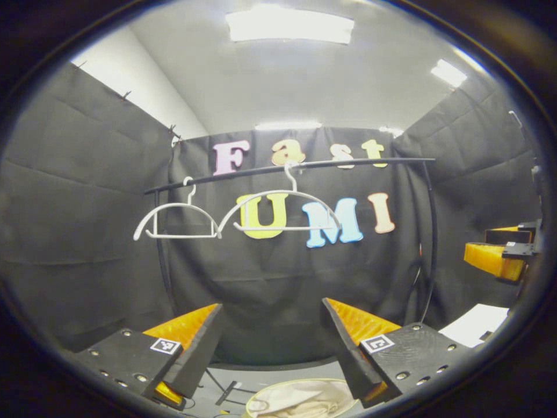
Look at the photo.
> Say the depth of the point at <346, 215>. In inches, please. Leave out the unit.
40.7
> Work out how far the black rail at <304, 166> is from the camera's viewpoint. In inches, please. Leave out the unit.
18.8
